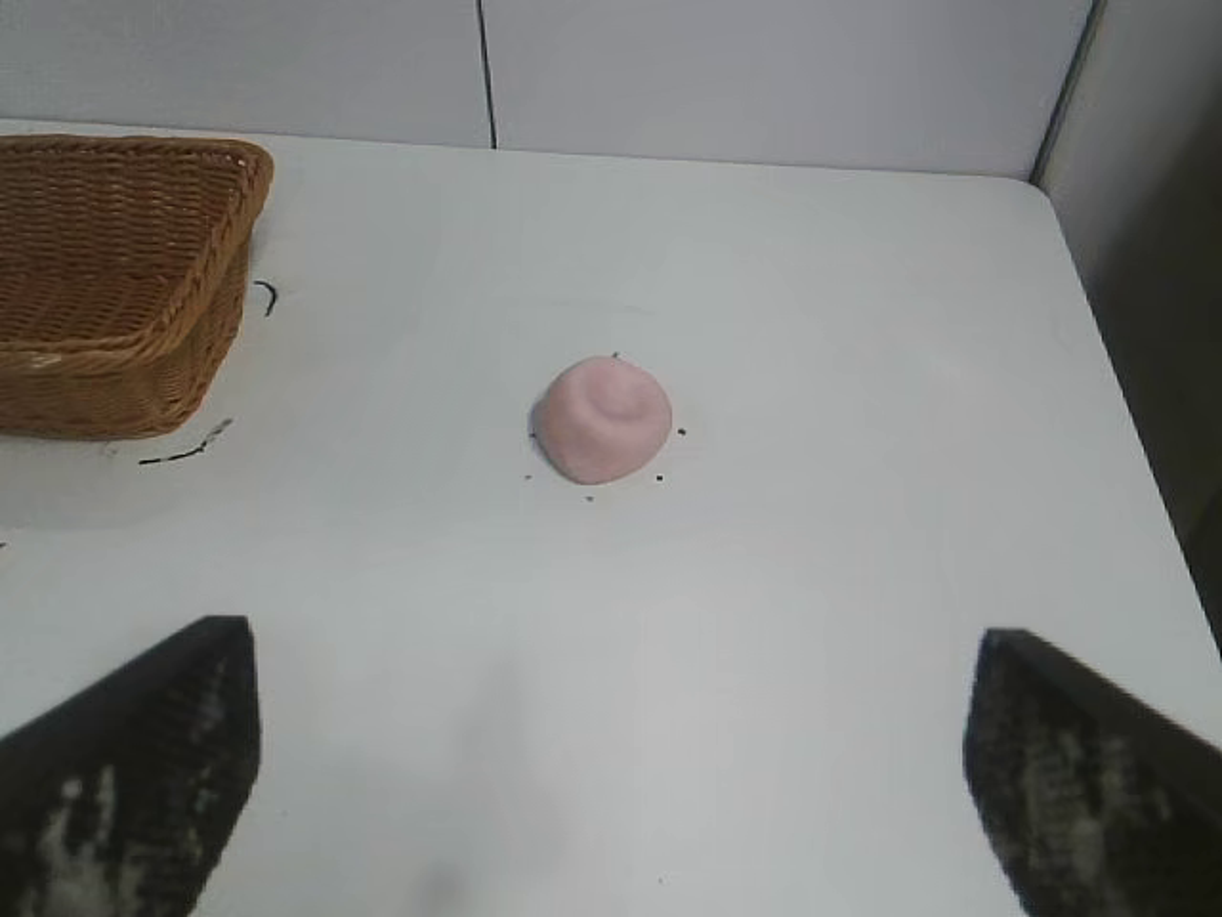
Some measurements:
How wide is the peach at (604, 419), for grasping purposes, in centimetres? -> 6.6 cm
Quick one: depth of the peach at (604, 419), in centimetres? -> 46.3 cm
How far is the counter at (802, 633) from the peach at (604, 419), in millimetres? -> 133 mm
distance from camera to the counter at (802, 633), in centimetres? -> 41.6 cm
